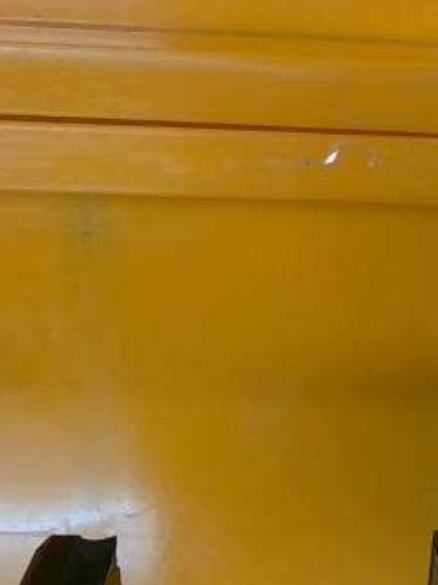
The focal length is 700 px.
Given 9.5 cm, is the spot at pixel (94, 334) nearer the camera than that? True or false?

False.

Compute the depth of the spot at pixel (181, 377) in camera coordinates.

Approx. 24.2 cm.

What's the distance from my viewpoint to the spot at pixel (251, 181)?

Approx. 15.7 cm.

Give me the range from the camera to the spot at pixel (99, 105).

Approx. 14.7 cm.

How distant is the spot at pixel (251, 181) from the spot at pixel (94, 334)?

Approx. 10.1 cm.

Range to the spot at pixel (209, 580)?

Approx. 27.0 cm.

